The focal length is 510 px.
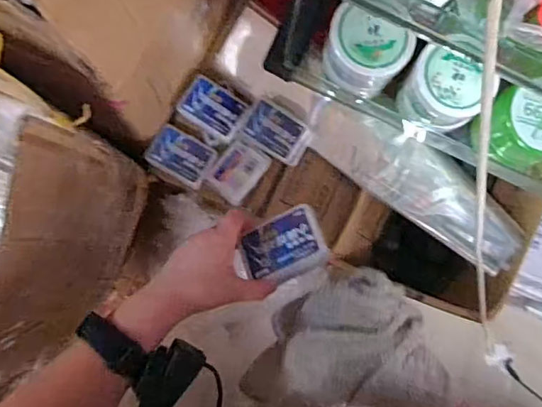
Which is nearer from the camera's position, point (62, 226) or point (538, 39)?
point (538, 39)

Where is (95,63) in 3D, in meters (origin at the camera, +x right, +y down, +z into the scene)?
(-0.168, -0.135, 0.513)

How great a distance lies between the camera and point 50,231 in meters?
0.495

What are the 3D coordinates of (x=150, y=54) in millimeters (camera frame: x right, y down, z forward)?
(-135, -169, 599)

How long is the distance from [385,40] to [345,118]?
0.727 ft

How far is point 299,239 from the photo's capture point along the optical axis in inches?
20.24

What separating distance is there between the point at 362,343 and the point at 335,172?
1.298ft

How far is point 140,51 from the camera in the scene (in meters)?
0.575

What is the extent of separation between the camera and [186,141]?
754mm

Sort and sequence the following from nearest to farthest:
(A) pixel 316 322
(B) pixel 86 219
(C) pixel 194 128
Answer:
(A) pixel 316 322
(B) pixel 86 219
(C) pixel 194 128

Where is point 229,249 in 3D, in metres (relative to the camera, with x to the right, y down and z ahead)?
(-0.039, 0.044, 0.490)

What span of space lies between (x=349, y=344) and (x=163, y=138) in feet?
1.390

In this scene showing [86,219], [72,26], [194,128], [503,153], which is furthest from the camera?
[194,128]

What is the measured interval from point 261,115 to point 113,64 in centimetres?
24.1

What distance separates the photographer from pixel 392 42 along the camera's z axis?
568 mm

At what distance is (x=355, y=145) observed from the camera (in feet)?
2.594

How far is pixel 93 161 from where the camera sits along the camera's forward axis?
1.790ft

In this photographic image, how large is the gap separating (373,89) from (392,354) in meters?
0.371

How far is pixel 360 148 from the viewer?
0.790 metres

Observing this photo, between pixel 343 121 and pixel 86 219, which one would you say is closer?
pixel 86 219

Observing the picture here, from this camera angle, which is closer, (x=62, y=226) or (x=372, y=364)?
(x=372, y=364)

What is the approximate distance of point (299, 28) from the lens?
0.632 metres
